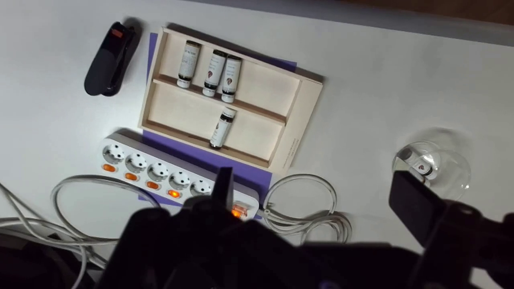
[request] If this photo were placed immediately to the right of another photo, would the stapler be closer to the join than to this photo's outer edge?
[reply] Yes
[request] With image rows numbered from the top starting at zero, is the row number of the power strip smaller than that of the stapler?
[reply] No
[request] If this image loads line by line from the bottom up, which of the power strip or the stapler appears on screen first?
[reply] The power strip
